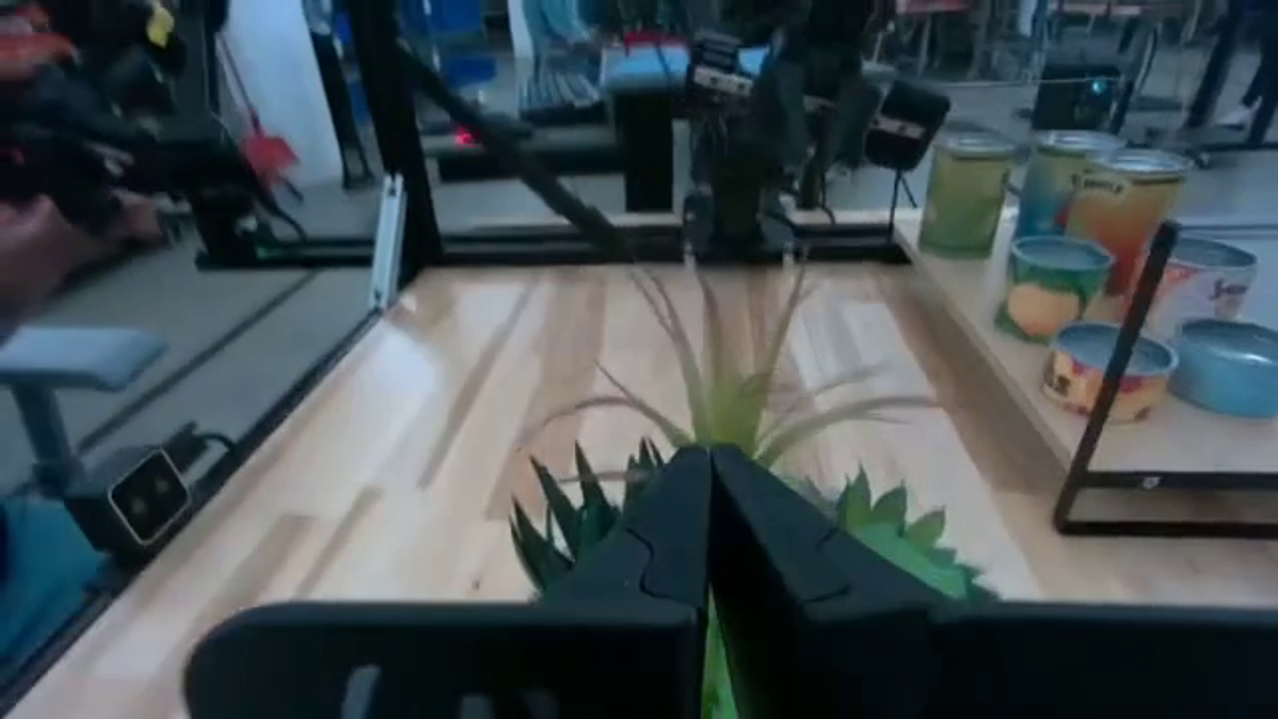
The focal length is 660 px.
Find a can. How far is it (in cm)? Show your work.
Position in the image: (973, 156)
Edge pixels: (952, 257), (978, 134)
Apparent span = √((978 - 952)² + (257 - 134)²) = 126 px
Actual span ≈ 10.8 cm
Distance = focal length · actual span / apparent span = 660 · 10.8 / 126 = 56.6 cm
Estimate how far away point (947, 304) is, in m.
0.539
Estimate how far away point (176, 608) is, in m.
0.336
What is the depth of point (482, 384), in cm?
52.2
